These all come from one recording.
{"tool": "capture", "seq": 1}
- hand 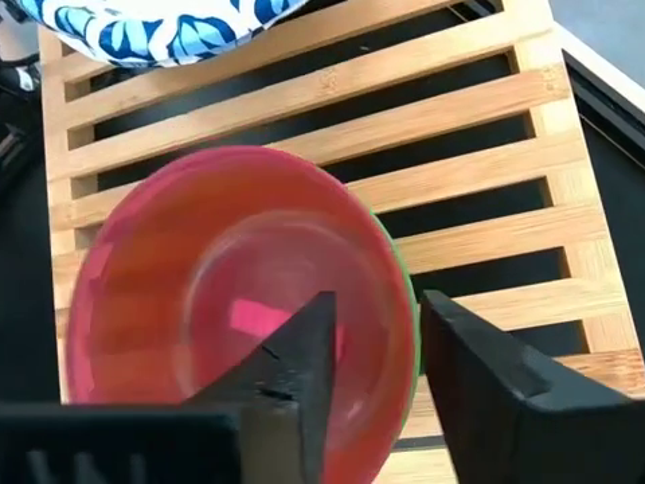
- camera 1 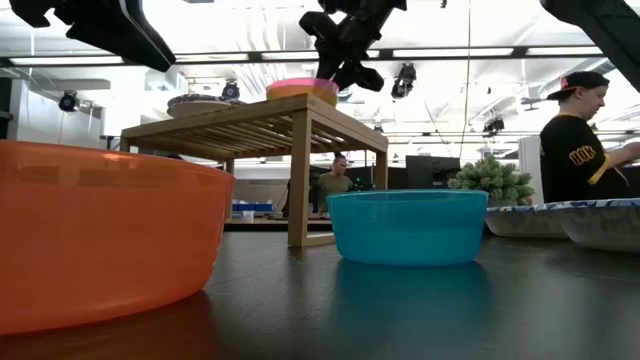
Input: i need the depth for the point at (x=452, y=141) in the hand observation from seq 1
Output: 188 millimetres.
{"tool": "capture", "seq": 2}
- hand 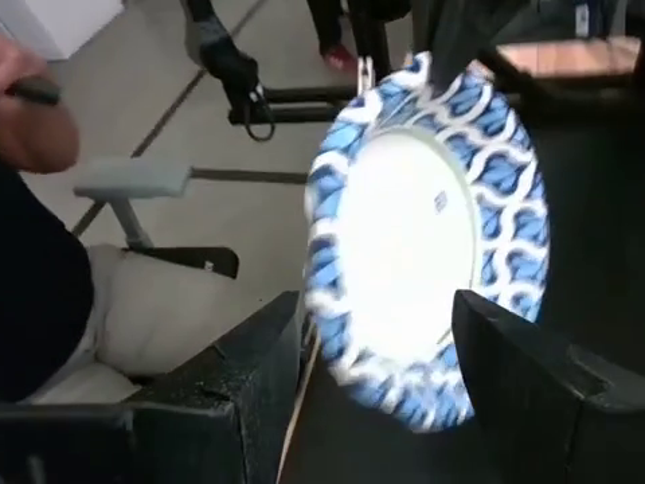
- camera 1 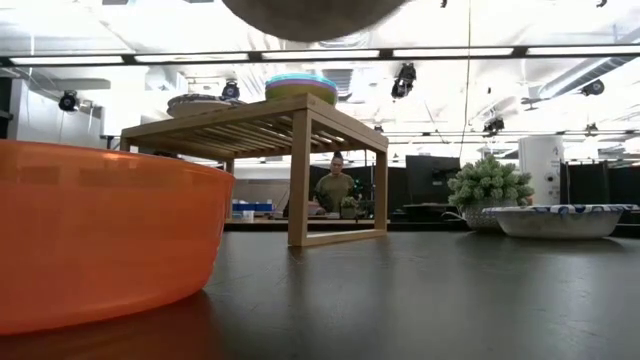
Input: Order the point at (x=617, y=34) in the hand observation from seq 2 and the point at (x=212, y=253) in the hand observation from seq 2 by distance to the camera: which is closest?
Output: The point at (x=617, y=34) in the hand observation from seq 2.
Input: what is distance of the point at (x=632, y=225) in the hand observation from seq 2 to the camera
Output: 452 millimetres.
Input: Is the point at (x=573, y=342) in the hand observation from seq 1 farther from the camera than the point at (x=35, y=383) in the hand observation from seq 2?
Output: No.
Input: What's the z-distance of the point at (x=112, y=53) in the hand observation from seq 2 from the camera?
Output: 3403 millimetres.
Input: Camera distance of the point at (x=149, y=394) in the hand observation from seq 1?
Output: 163 millimetres.
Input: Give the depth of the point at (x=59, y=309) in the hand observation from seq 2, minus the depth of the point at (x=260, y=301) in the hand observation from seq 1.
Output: 525 millimetres.
